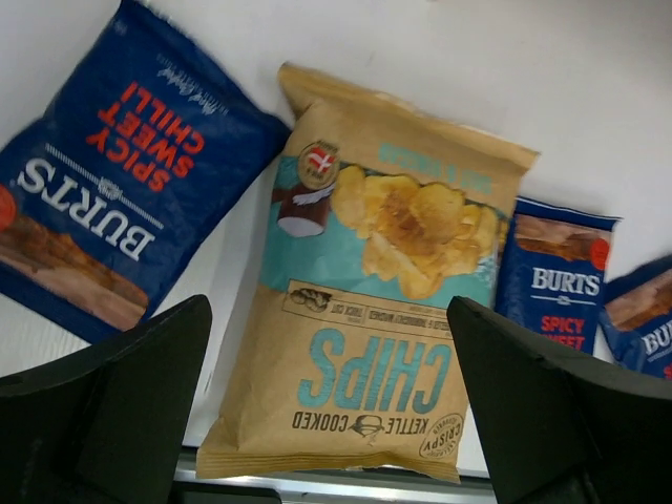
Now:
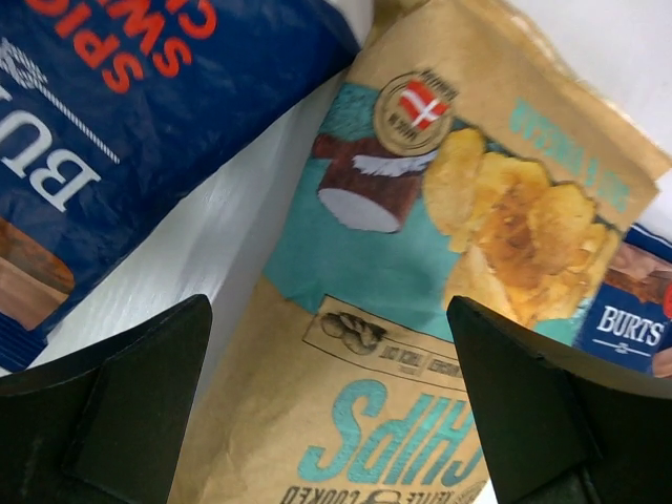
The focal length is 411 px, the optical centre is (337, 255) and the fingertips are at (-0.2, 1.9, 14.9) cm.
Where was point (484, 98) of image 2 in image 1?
[356, 147]
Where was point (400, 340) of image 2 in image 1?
[342, 299]
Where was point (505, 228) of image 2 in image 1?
[394, 218]
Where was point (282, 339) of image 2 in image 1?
[270, 311]
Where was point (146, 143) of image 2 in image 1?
[176, 214]
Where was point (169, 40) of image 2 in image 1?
[180, 158]
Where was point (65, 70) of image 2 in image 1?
[130, 186]
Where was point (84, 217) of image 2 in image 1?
[149, 261]
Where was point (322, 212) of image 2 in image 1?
[281, 232]
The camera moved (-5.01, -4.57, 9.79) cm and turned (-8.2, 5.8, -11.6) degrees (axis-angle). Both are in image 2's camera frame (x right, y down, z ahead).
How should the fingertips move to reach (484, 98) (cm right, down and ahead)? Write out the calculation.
In image 1: (356, 147)
Lens distortion: small
With the camera's turn undone = (356, 147) rotated by (8.2, -5.8, 11.6) degrees = (343, 84)
Parallax in x = 343 - 484 = -141 px
Pixels from centre = 343 - 337 = 6 px
Depth = (focal length * move right - pixels from centre * move ahead) / parallax = (411 * (-5.01) - 6 * 9.79) / (-141) = (-2059.11 - 58.74) / (-141) = -2117.85 / (-141) = 15.0 cm
Right of the camera = (x - centre x) * depth / focal length = (484 - 337) * 15.0 / 411 = 5.4 cm
Down from the camera = (y - centre y) * depth / focal length = (98 - 255) * 15.0 / 411 = -5.7 cm
From the fingertips = (right, down, depth) - fingertips = (5.4, -5.7, 15.0) - (-0.2, 1.9, 14.9) = (5.6, -7.6, 0.1) cm
If I closed now, would that point be between the fingertips? no
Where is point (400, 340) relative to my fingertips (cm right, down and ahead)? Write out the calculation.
In image 1: (342, 299)
Lens distortion: small
With the camera's turn undone = (342, 299) rotated by (8.2, -5.8, 11.6) degrees = (298, 236)
Parallax in y = 236 - 340 = -104 px
Pixels from centre = 236 - 255 = -19 px
Depth = (focal length * move down - pixels from centre * move ahead) / parallax = (411 * (-4.57) - (-19) * 9.79) / (-104) = (-1878.27 - (-186.01)) / (-104) = -1692.26 / (-104) = 16.3 cm
Right of the camera = (x - centre x) * depth / focal length = (400 - 337) * 16.3 / 411 = 2.5 cm
Down from the camera = (y - centre y) * depth / focal length = (340 - 255) * 16.3 / 411 = 3.4 cm
From the fingertips = (right, down, depth) - fingertips = (2.5, 3.4, 16.3) - (-0.2, 1.9, 14.9) = (2.7, 1.5, 1.4) cm
If I closed now, would that point be between the fingertips? no
